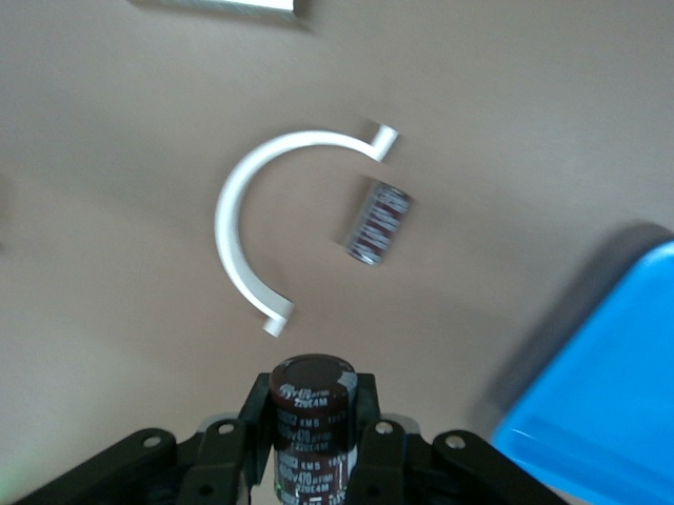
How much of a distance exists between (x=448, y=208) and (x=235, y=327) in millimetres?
221

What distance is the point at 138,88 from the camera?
0.31 metres

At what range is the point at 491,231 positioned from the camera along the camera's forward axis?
1.130 ft

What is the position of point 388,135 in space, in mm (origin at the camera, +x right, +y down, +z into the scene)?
(35, -88, 295)

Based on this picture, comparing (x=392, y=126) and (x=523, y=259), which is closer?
(x=392, y=126)

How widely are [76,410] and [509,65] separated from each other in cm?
52.1

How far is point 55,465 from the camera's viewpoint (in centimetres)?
45.7

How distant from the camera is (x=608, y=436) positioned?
1.353 ft

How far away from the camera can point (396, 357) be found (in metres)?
0.39

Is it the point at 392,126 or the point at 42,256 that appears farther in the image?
the point at 42,256

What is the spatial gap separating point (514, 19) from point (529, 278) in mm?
205

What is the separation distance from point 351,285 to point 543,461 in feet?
0.88

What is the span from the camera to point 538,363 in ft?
1.28

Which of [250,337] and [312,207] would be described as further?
[250,337]

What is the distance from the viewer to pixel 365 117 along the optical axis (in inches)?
12.37

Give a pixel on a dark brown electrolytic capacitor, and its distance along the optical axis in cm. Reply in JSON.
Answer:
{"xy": [312, 420], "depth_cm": 12.8}

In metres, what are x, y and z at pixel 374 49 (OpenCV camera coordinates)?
(0.025, -0.152, 0.297)

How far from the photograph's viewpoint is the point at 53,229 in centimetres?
35.5
